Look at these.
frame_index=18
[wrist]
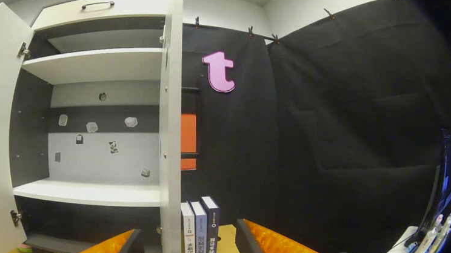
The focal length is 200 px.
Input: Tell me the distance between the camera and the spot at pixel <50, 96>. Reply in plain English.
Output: From the lens, the spot at pixel <50, 96> is about 55.0 cm away.
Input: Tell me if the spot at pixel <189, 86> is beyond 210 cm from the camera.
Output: No
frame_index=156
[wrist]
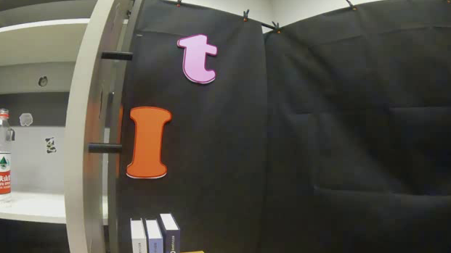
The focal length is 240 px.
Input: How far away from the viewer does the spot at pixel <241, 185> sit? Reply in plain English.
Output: From the lens, the spot at pixel <241, 185> is about 104.6 cm away.
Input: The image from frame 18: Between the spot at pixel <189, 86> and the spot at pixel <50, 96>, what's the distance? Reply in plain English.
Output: A straight line from the spot at pixel <189, 86> to the spot at pixel <50, 96> would be 72.7 cm long.
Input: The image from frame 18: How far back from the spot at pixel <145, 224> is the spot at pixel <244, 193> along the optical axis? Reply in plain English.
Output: The additional distance from the camera to the spot at pixel <244, 193>, beyond the spot at pixel <145, 224>, is 43.7 cm.
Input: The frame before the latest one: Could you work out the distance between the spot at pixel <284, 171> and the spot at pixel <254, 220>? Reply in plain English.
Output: The segment joining the spot at pixel <284, 171> and the spot at pixel <254, 220> has a length of 38.7 cm.
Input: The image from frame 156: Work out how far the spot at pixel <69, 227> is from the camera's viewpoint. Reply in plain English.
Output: The spot at pixel <69, 227> appears at a camera distance of 11.4 cm.
